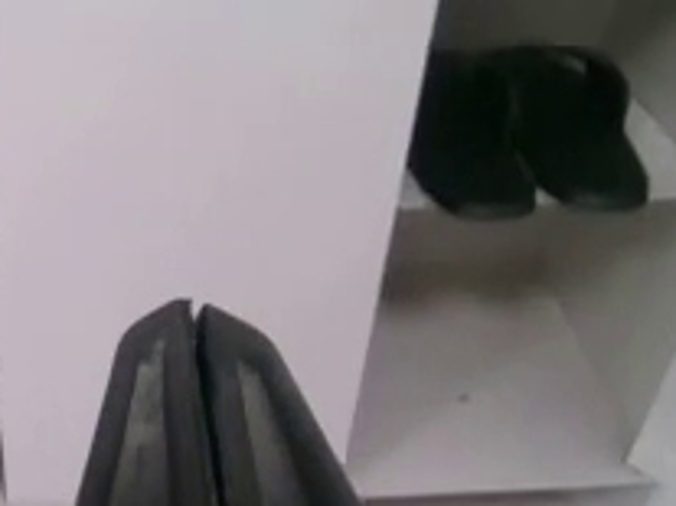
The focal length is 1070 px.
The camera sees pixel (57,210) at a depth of 0.483 m.
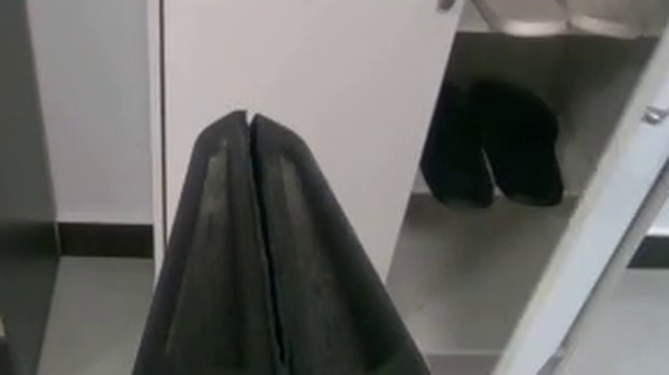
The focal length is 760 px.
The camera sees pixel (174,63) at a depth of 0.515 m.
